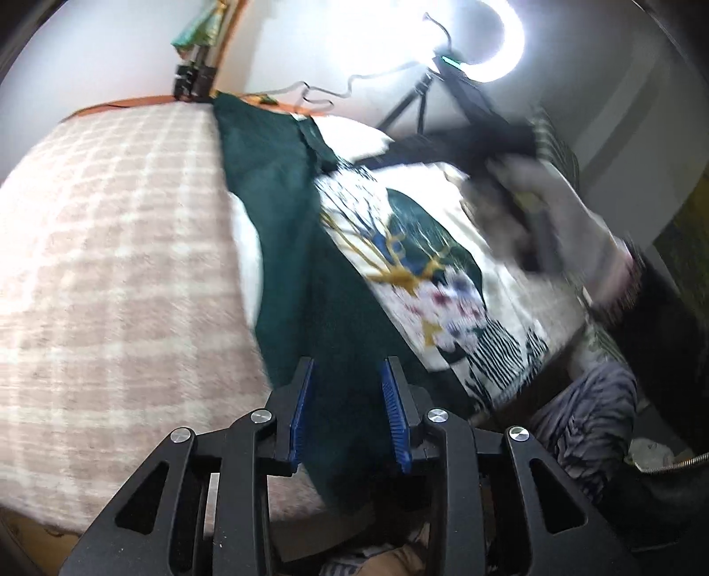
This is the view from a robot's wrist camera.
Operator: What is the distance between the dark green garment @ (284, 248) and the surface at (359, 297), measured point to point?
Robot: I'd say 6.7 centimeters.
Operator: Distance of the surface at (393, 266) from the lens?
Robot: Roughly 24.4 centimeters from the viewpoint.
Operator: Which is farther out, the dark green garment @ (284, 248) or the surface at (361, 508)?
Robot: My answer is the dark green garment @ (284, 248).
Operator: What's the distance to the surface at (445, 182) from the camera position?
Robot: About 47.0 centimeters.
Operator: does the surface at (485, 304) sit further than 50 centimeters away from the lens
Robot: no
